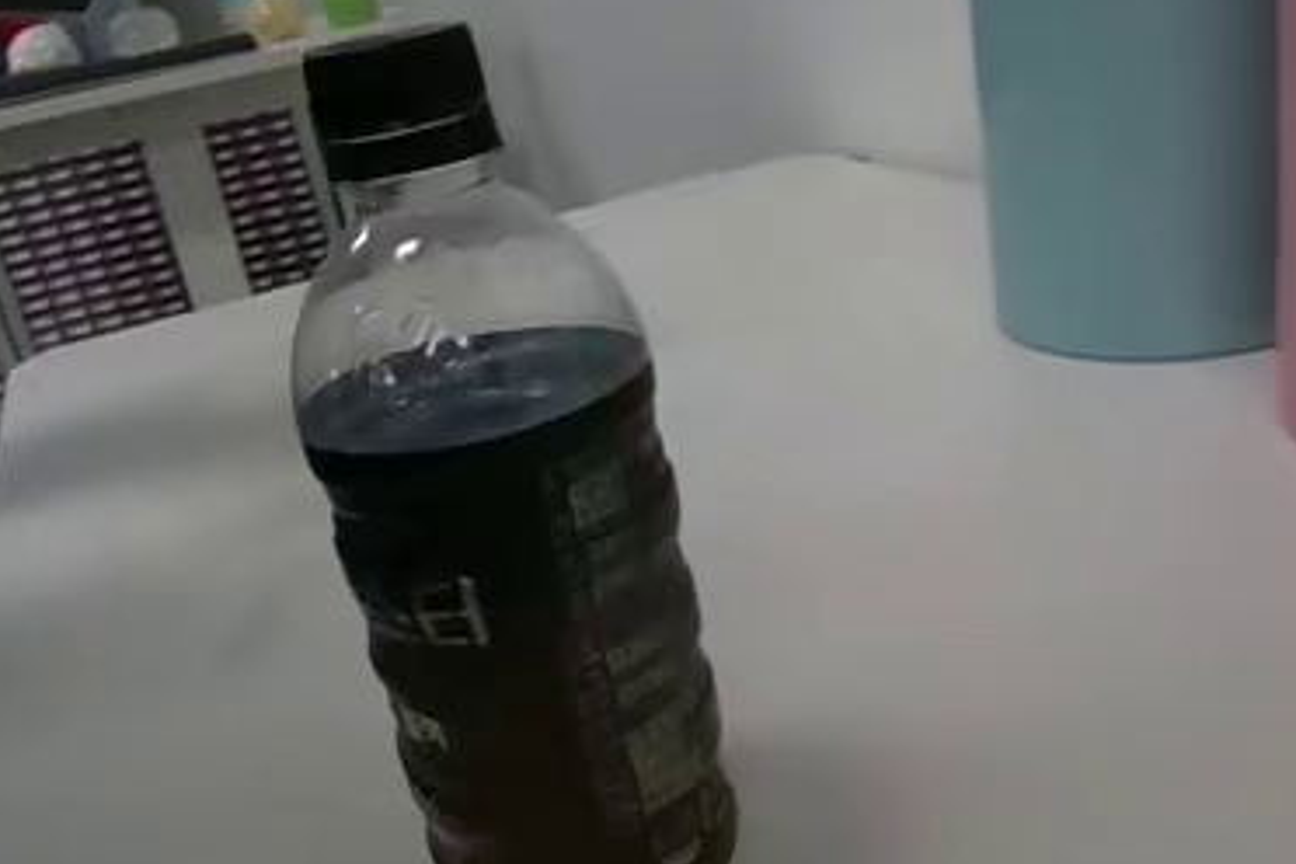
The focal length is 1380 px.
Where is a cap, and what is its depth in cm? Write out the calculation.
Location: (374, 109)
Edges: (314, 123), (483, 80)
Apparent size = √((483 - 314)² + (123 - 80)²) = 174 px
True size ≈ 2.9 cm
Distance from the camera = focal length × true size / apparent size = 1380 × 2.9 / 174 = 23.0 cm
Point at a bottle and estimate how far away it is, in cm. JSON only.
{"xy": [489, 458], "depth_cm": 23.4}
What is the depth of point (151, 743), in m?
0.41
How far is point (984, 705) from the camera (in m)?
0.35
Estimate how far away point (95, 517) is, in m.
0.60
